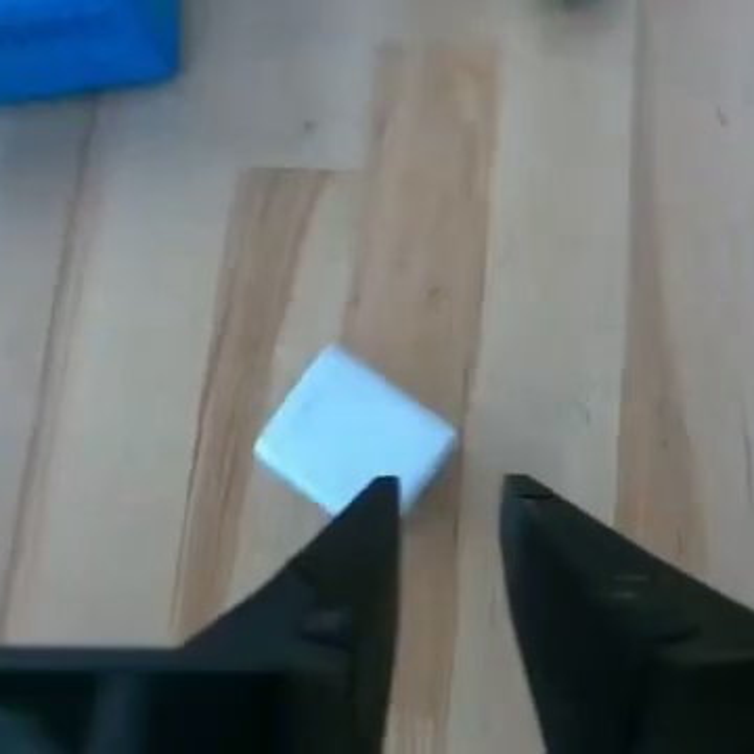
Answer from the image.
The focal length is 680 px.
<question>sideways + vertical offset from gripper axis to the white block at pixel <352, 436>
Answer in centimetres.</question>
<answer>To center the white block at pixel <352, 436> on the tool axis, the gripper moves 2.1cm to the left and 2.1cm down.</answer>
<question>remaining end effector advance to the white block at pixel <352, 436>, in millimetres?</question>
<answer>Along the gripper's pointing direction, the white block at pixel <352, 436> lies ahead of the fingertips by 71mm.</answer>
